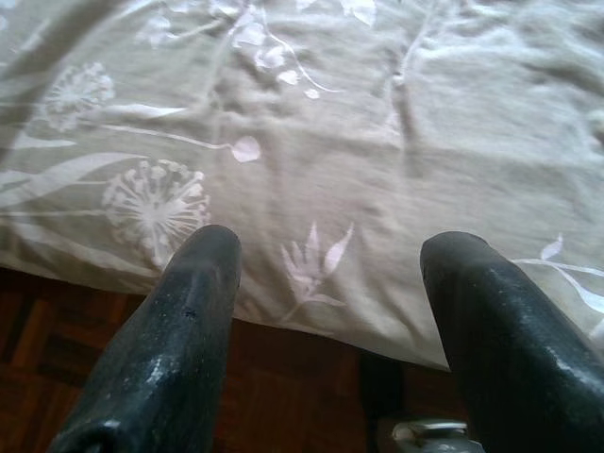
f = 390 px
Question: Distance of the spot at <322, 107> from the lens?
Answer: Estimated at 28.2 cm.

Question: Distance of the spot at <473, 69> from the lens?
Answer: Estimated at 27.8 cm.

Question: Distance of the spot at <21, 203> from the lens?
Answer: Estimated at 29.8 cm.

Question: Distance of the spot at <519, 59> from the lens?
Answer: Estimated at 27.6 cm.

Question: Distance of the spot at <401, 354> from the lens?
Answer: Estimated at 27.1 cm.

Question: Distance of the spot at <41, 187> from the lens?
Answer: Estimated at 29.5 cm.

